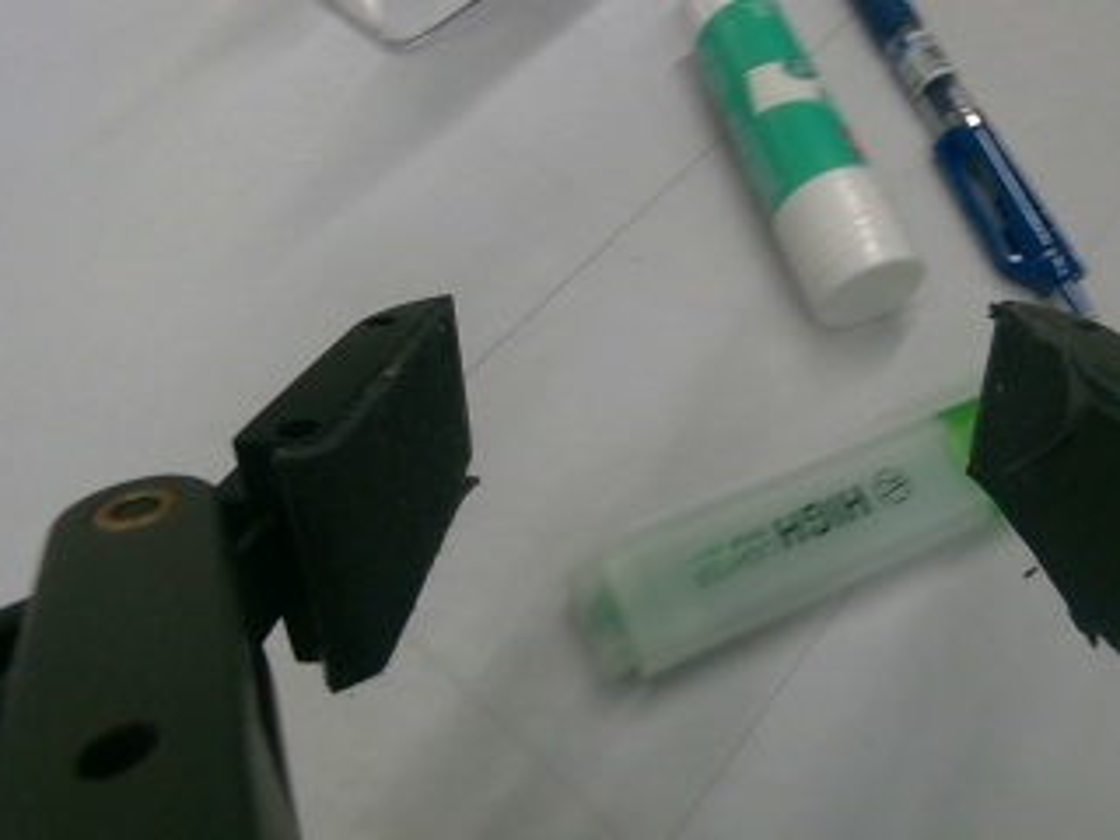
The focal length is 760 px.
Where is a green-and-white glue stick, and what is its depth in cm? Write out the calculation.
Location: (838, 232)
Endpoints: (751, 176), (845, 129)
Size in the image = sqrt((845 - 751)**2 + (176 - 129)**2) = 105 px
Physical size ~ 2.3 cm
Distance = focal length * physical size / size in the image = 760 * 2.3 / 105 = 16.6 cm
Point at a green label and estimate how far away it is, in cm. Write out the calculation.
Location: (789, 131)
Endpoints: (726, 121), (815, 71)
Size in the image = sqrt((815 - 726)**2 + (121 - 71)**2) = 102 px
Physical size ~ 2.3 cm
Distance = focal length * physical size / size in the image = 760 * 2.3 / 102 = 17.1 cm
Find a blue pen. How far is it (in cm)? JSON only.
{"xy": [1034, 260], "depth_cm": 17.7}
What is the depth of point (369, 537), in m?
0.08
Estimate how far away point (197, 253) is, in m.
0.18
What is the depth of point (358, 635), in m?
0.08
